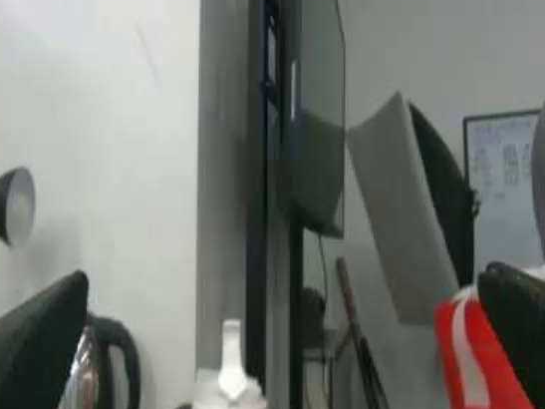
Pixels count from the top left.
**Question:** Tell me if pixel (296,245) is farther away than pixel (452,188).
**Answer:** No.

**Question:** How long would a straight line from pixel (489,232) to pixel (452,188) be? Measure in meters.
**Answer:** 0.83 m.

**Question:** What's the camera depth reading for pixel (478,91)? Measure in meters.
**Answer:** 2.94 m.

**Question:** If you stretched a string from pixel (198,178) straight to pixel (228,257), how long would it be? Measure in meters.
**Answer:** 0.19 m.

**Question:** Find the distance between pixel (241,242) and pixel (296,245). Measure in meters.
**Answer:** 0.39 m.

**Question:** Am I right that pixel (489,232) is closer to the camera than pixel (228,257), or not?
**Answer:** No.

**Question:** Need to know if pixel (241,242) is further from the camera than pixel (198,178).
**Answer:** Yes.

